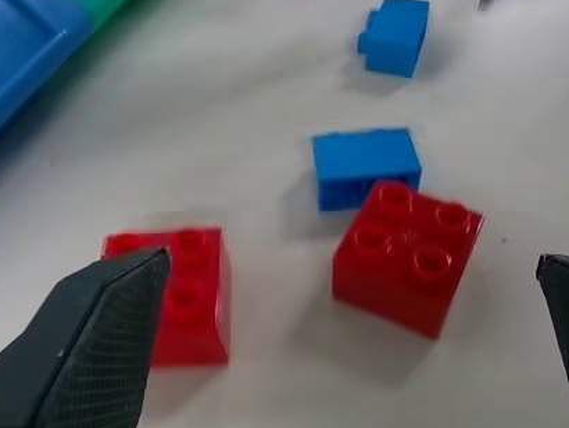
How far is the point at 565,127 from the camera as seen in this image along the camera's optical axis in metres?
0.187

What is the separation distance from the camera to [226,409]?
0.134m

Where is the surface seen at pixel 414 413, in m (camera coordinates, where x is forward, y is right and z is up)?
(0.127, 0.031, -0.047)

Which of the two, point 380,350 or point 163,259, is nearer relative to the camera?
point 163,259

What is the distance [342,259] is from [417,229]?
21mm

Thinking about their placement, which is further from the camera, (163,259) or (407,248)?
(407,248)

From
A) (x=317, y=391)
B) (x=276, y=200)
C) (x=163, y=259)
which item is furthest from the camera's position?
(x=276, y=200)

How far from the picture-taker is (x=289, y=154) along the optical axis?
0.193 meters

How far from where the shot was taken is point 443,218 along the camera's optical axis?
144mm

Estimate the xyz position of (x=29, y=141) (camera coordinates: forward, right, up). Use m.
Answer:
(0.209, -0.095, 0.027)

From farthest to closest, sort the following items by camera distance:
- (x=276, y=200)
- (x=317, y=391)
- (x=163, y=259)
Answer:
1. (x=276, y=200)
2. (x=317, y=391)
3. (x=163, y=259)

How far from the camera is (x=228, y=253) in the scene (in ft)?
0.547

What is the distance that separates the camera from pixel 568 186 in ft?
0.553

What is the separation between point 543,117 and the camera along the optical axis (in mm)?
191

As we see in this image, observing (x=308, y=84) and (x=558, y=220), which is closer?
(x=558, y=220)

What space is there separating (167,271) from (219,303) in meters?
0.036

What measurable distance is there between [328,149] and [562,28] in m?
0.128

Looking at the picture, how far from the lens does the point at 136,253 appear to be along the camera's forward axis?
0.095 meters

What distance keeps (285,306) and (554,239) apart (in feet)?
0.265

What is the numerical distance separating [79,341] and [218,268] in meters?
0.073

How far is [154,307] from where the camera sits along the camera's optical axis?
9.5 cm

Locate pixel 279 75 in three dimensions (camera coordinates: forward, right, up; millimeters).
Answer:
(223, -2, 55)

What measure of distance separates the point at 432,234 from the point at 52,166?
5.36 inches
